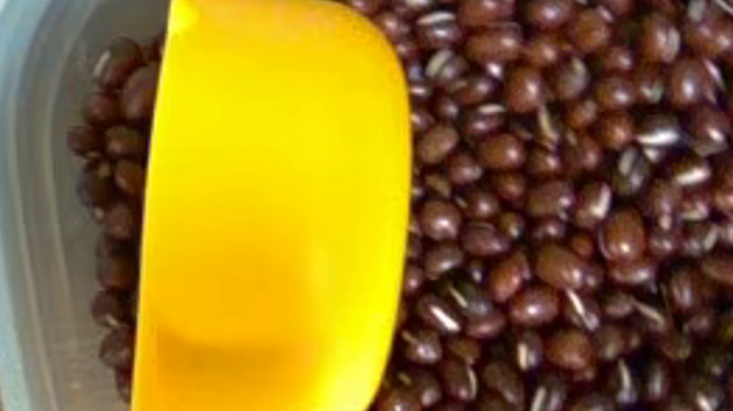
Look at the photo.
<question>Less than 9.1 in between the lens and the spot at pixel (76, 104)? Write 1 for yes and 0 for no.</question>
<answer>1</answer>
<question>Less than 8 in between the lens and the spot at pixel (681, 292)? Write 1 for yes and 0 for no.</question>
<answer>1</answer>
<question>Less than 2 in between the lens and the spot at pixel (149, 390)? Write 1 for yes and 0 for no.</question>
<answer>0</answer>
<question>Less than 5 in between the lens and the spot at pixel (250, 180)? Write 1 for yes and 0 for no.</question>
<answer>1</answer>
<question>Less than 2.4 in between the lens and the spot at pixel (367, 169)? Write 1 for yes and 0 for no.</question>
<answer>0</answer>
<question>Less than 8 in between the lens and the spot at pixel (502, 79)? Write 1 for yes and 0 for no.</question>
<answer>1</answer>
